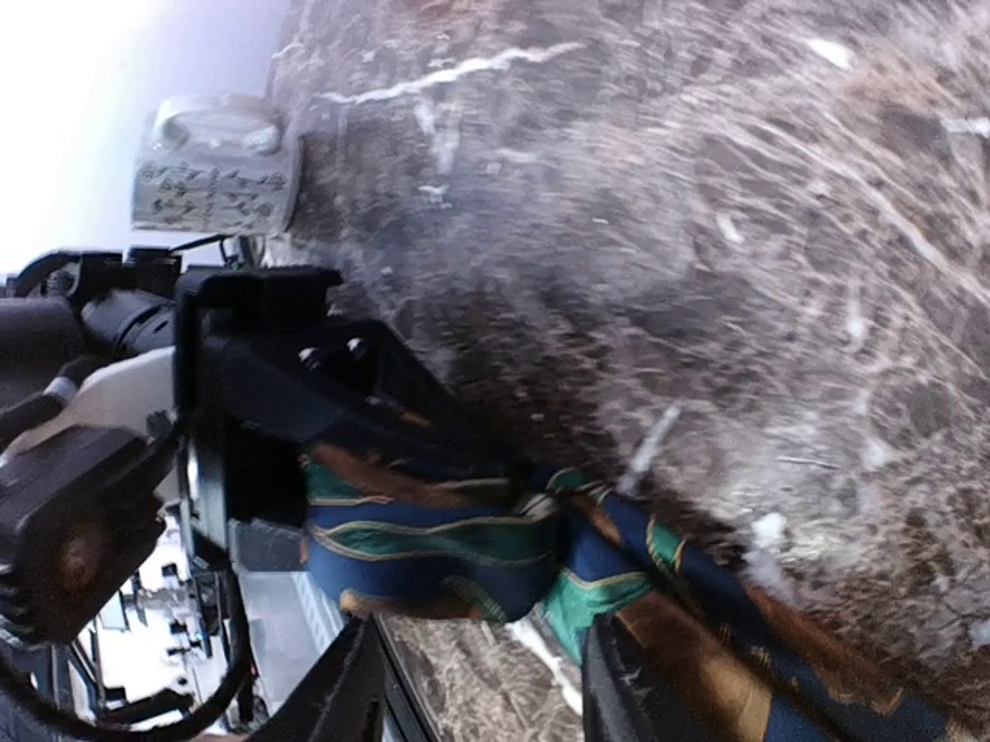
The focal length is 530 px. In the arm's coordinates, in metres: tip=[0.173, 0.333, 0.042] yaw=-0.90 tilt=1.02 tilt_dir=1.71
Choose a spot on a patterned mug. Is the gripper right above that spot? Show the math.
Patterned mug: at (218, 166)
Going straight down, the gripper lands at: (585, 603)
Offset right in the picture ~ -0.273 m
Offset up in the picture ~ 0.191 m
Picture right, in the arm's axes = (cos(yaw), sin(yaw)) = (cos(-0.90), sin(-0.90)) = (0.622, -0.783)
Picture up, in the arm's axes = (-sin(yaw), cos(yaw)) = (0.783, 0.622)
Move = offset right * picture right + offset up * picture up = -0.273 * (0.622, -0.783) + 0.191 * (0.783, 0.622) = (-0.020, 0.333) m
Goal = tip + move = (0.173, 0.333) + (-0.020, 0.333) = (0.153, 0.666) m
Distance to move = sqrt((-0.020)**2 + 0.333**2) = 0.334 m
Lined up (within 0.02 m)? 0.334 >= 0.02, so no
